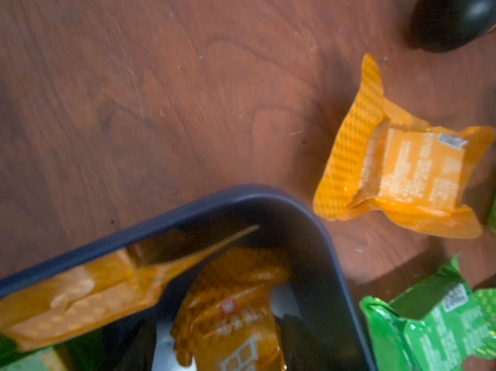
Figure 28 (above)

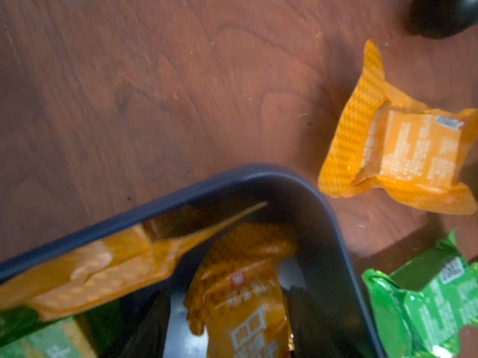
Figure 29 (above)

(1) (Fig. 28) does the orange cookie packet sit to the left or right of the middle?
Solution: right
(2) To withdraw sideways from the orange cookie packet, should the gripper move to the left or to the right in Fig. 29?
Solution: left
